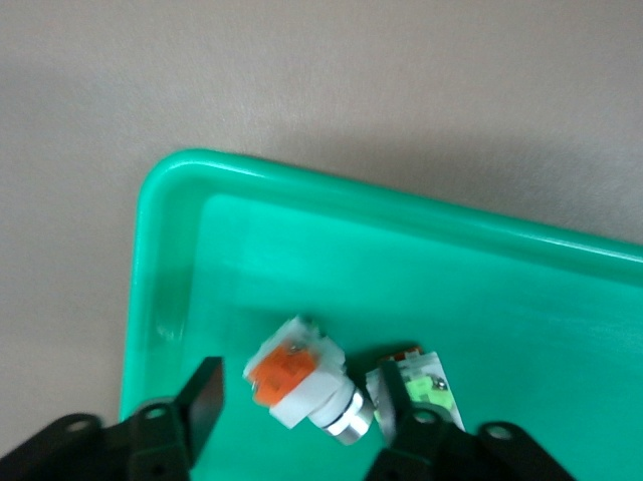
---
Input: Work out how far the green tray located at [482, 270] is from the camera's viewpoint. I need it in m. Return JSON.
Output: {"answer_m": 0.190}
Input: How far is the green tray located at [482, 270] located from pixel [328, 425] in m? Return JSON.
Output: {"answer_m": 0.105}
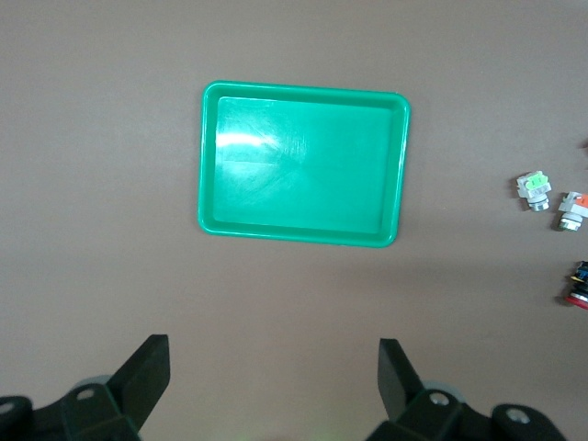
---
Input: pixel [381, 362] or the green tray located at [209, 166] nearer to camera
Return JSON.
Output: {"answer": "pixel [381, 362]"}
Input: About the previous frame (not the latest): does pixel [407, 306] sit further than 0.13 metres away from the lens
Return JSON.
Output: {"answer": true}
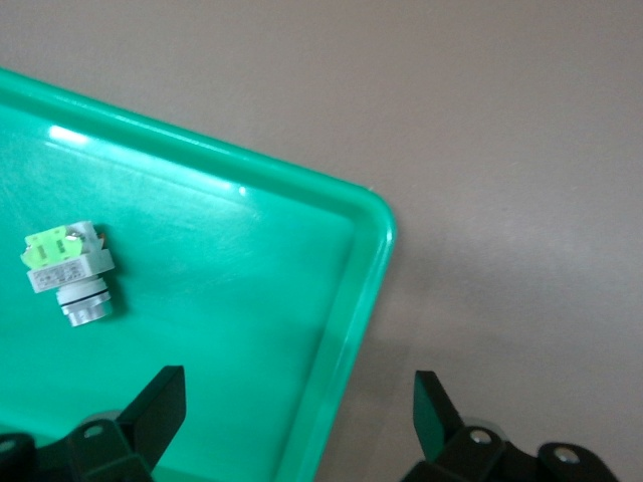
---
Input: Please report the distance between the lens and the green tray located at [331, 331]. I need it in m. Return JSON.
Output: {"answer_m": 0.265}
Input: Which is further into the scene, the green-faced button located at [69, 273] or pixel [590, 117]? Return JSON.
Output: {"answer": "pixel [590, 117]"}
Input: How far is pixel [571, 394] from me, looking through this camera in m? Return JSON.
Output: {"answer_m": 0.291}
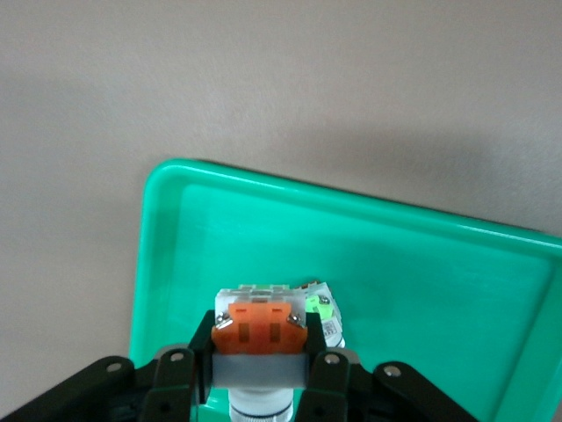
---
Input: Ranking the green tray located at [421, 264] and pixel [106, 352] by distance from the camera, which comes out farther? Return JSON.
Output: {"answer": "pixel [106, 352]"}
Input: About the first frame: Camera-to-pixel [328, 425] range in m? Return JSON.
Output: {"answer_m": 0.185}
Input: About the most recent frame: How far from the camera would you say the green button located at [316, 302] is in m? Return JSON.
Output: {"answer_m": 0.253}
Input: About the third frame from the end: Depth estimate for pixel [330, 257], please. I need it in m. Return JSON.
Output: {"answer_m": 0.631}
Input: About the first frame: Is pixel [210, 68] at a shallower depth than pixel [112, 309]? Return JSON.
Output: {"answer": true}
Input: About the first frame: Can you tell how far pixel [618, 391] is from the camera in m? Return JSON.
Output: {"answer_m": 0.199}
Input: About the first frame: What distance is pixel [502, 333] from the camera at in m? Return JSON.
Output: {"answer_m": 0.197}
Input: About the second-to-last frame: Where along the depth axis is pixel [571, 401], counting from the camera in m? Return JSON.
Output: {"answer_m": 0.291}
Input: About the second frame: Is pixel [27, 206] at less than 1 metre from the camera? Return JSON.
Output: {"answer": true}
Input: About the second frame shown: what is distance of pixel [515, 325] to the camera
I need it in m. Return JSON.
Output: {"answer_m": 0.642}
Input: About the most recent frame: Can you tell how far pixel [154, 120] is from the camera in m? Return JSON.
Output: {"answer_m": 0.265}
